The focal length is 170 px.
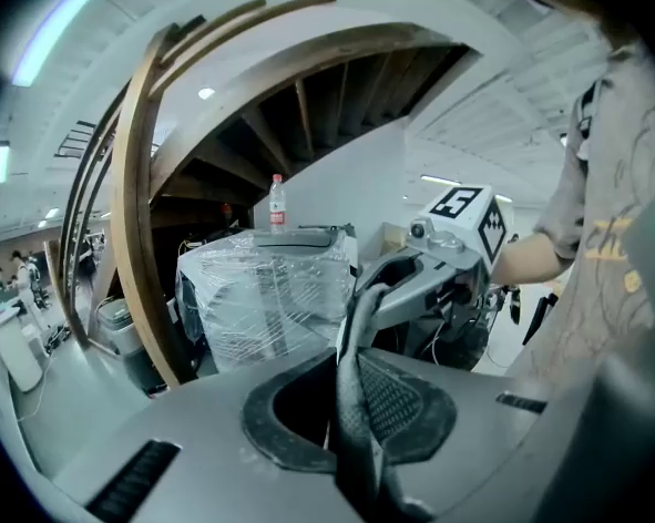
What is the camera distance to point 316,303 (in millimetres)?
606

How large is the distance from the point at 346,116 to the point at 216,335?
1.814 m

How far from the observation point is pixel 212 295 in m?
0.510

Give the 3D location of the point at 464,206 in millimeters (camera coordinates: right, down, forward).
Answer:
(139, -58, 135)

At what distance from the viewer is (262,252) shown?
1.753ft

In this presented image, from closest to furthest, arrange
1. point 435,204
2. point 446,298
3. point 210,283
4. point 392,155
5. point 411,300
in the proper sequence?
1. point 411,300
2. point 446,298
3. point 435,204
4. point 210,283
5. point 392,155

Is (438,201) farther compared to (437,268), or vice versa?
(438,201)

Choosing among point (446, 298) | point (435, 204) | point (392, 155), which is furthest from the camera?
point (392, 155)

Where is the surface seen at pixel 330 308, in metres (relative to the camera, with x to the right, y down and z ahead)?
(0.012, 0.183, 0.633)

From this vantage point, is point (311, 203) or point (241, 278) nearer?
point (241, 278)

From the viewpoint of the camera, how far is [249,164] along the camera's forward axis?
1.142 metres

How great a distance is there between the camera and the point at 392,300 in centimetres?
13.6

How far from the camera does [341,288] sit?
653mm

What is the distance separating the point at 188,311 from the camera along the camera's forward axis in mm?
618

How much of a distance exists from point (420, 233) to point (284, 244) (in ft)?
1.535

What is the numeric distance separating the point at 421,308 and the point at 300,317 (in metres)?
0.523

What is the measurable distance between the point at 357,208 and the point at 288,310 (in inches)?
62.48

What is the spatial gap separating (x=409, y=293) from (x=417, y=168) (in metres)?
4.375

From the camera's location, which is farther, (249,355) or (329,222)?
(329,222)

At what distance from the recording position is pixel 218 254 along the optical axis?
20.62 inches

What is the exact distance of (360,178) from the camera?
1.774 metres

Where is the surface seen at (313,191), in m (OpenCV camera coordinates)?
(-0.164, -0.781, 1.783)

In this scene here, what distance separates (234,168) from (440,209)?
1198 mm
